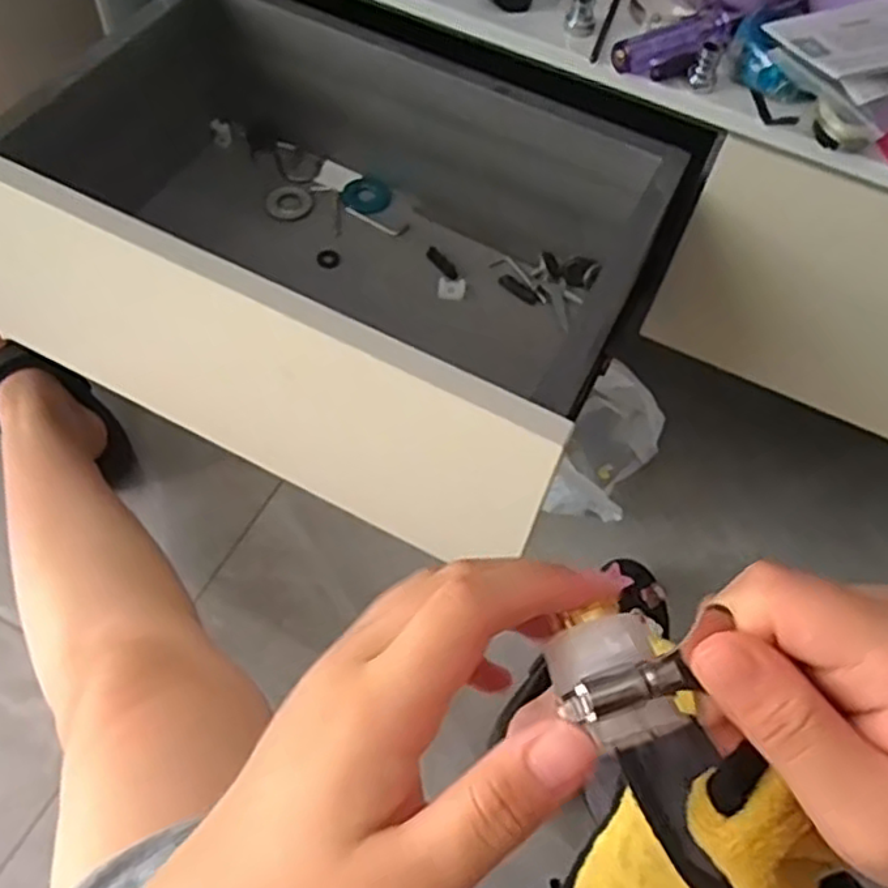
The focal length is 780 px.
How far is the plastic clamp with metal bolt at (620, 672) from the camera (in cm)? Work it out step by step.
Edges: (595, 606), (645, 743)
Physical size ~ 3.7 cm
Apparent size = sqrt((645 - 595)**2 + (743 - 606)**2) = 146 px
Depth = focal length * physical size / apparent size = 780 * 3.7 / 146 = 19.8 cm
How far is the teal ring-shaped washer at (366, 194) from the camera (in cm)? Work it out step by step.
Edges: (339, 196), (392, 196)
Physical size ~ 5.1 cm
Apparent size = 392 - 339 = 53 px
Depth = focal length * physical size / apparent size = 780 * 5.1 / 53 = 75.1 cm
